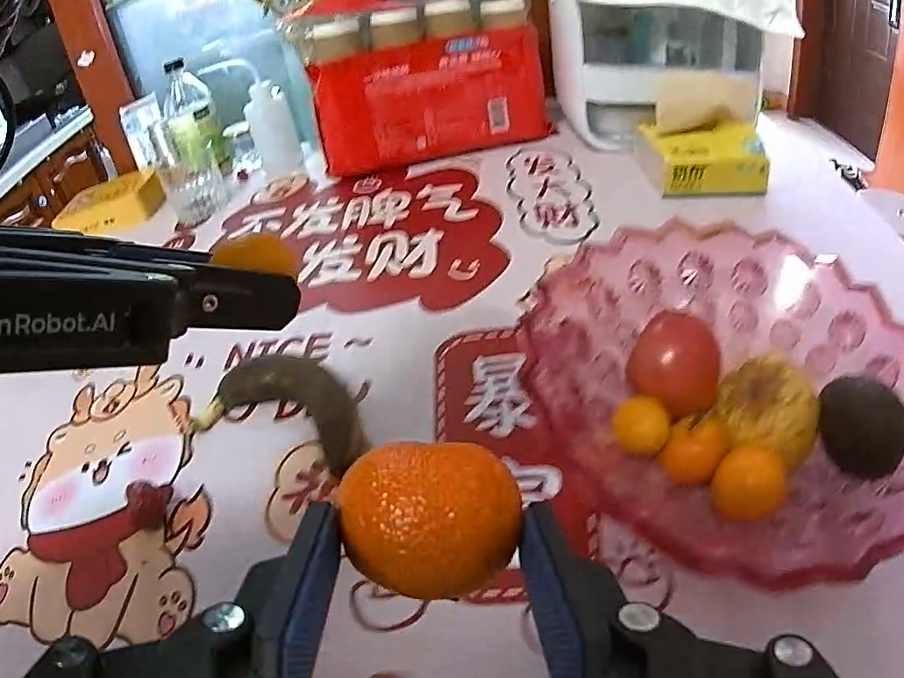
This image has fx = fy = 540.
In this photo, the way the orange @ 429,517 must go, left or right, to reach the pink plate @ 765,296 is right.
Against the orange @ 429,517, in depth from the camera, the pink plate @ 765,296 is farther.
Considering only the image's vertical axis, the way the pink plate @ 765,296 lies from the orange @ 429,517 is up.
